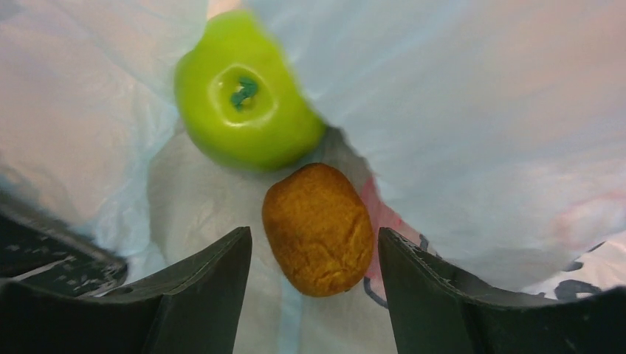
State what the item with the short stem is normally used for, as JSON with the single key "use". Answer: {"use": "eating"}
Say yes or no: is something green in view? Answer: Yes
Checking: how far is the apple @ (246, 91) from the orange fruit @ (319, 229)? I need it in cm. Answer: around 7.2 cm
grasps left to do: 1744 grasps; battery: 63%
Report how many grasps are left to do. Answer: 1744 grasps
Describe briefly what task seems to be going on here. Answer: Picking up a round brownish-orange item
